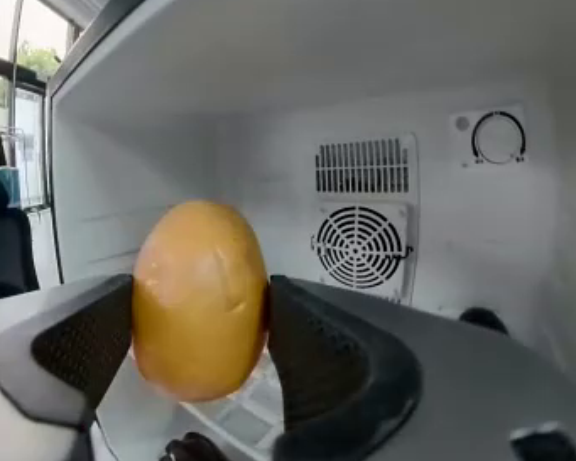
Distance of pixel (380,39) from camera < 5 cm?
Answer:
no
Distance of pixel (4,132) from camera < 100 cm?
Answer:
no
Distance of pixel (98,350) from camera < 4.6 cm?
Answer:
no
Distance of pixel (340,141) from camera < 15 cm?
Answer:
no
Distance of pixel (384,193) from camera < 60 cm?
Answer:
yes
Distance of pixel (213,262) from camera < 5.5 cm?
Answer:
no
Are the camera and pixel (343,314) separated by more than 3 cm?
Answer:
yes
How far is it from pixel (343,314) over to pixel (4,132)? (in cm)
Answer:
472.4
